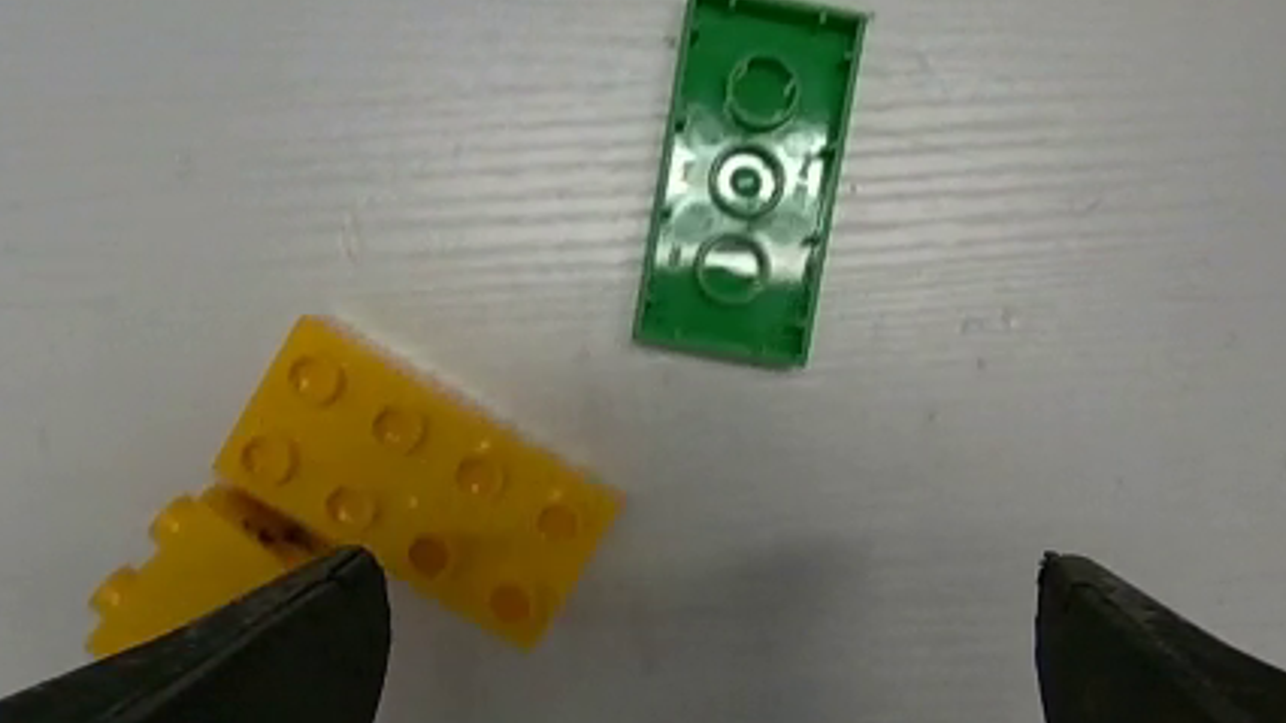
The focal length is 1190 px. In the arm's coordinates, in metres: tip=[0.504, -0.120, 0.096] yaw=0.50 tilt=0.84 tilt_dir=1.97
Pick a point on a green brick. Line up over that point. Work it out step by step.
Green brick: pixel (767, 65)
Spot straight below the gripper: (680, 514)
Offset right in the picture ≈ 0.015 m
Offset up in the picture ≈ 0.082 m
Picture right, in the arm's axes = (cos(yaw), sin(yaw)) = (cos(0.50), sin(0.50)) = (0.878, 0.479)
Picture up, in the arm's axes = (-sin(yaw), cos(yaw)) = (-0.479, 0.878)
Move = offset right × picture right + offset up × picture up = 0.015 × (0.878, 0.479) + 0.082 × (-0.479, 0.878) = (-0.026, 0.079) m
Target = tip + move = (0.504, -0.120) + (-0.026, 0.079) = (0.478, -0.041) m
Length of the move = √((-0.026)² + 0.079²) = 0.083 m
Lined up already (within 0.02 m)? 0.083 ≥ 0.02, so no
